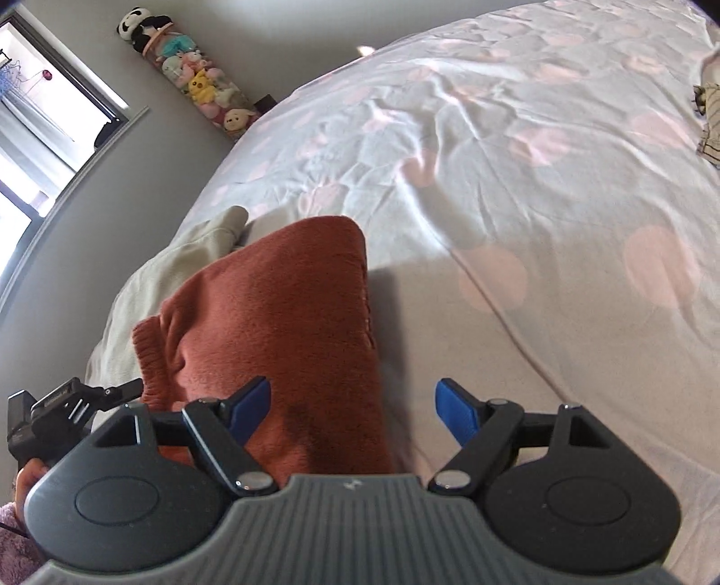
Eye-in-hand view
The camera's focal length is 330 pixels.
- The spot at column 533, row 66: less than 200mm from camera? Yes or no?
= no
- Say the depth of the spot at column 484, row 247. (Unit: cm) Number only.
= 26.5
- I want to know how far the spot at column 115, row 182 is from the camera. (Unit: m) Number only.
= 1.279
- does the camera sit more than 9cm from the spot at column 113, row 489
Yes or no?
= no
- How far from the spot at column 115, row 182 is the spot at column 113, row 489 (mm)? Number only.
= 1782
